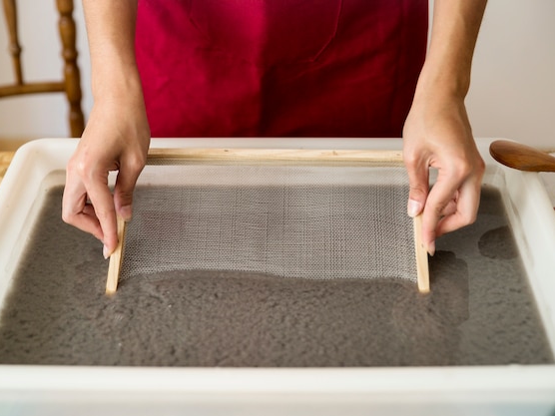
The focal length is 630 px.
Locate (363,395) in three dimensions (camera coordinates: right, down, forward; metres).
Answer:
(0.07, 0.16, 0.55)

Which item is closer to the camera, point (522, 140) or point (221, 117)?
point (221, 117)

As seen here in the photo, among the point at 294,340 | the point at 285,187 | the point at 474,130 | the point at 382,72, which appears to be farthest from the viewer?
the point at 474,130

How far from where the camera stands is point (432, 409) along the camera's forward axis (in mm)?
568

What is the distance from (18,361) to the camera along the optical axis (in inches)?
23.8

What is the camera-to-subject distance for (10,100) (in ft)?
5.46

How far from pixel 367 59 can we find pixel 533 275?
15.5 inches

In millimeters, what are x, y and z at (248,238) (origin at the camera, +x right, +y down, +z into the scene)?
(-34, 36, 733)

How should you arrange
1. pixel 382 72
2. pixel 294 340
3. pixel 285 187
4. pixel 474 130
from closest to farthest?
1. pixel 294 340
2. pixel 285 187
3. pixel 382 72
4. pixel 474 130

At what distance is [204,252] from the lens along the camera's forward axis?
0.72 metres

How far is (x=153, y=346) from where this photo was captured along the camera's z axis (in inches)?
24.4

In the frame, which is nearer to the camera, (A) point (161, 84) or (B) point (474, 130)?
(A) point (161, 84)

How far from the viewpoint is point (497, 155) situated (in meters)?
0.76

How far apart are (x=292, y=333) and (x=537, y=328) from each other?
0.25m

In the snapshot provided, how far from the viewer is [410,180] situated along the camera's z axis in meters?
0.69

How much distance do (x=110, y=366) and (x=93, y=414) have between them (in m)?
0.05

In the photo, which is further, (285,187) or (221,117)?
(221,117)

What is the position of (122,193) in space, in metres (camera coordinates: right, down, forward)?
(-0.17, -0.02, 0.69)

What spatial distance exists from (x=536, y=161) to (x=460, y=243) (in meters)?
0.13

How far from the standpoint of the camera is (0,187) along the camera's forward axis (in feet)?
2.39

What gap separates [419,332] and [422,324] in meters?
0.01

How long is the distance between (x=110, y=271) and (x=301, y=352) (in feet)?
0.74

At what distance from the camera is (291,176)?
0.77 meters
